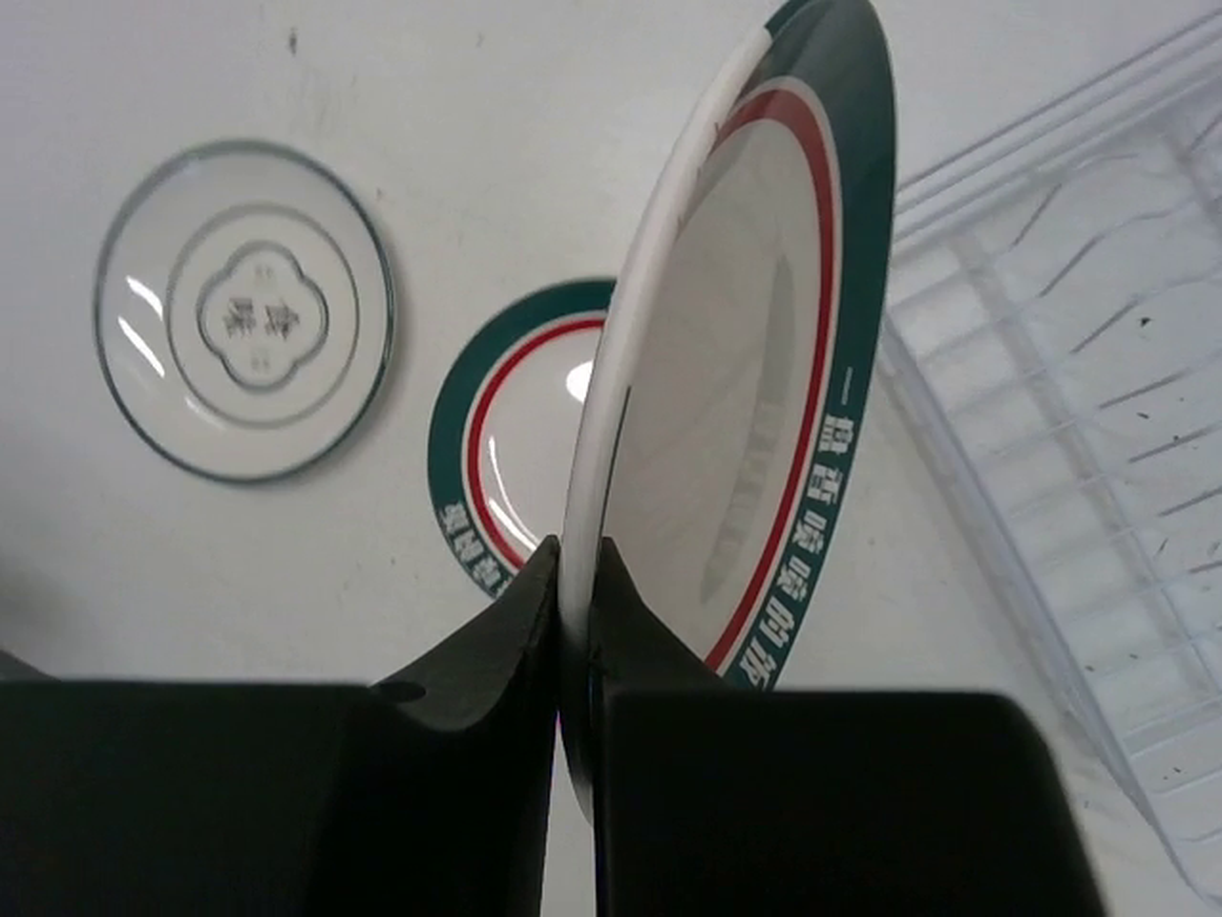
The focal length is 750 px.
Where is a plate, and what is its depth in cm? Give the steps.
Pixel: (243, 300)
Opposite edges: (243, 142), (243, 480)
Size in pixels = 480 - 142 = 338 px
Physical size ~ 20.6 cm
Depth = focal length * physical size / size in pixels = 750 * 20.6 / 338 = 45.7 cm
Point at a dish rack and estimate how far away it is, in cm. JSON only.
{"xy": [1051, 363], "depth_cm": 38.0}
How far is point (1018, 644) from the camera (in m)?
0.393
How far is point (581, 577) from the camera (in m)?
0.113
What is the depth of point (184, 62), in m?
0.452
